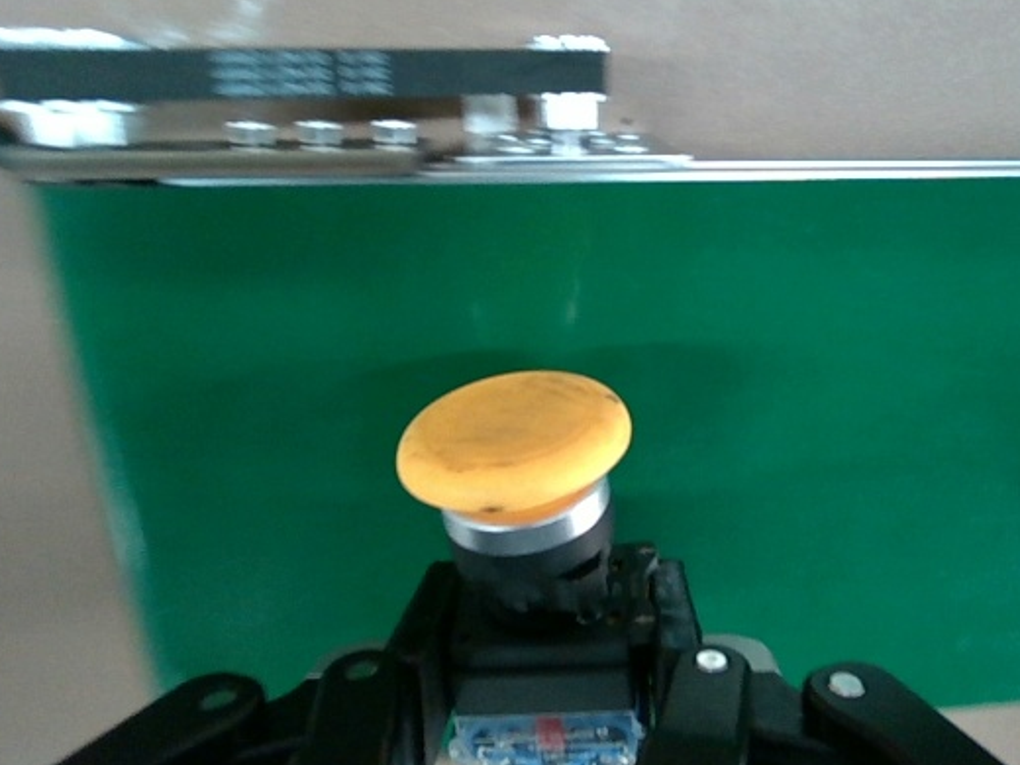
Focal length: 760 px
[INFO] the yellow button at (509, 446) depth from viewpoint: 13 centimetres
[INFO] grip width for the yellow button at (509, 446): 4 centimetres
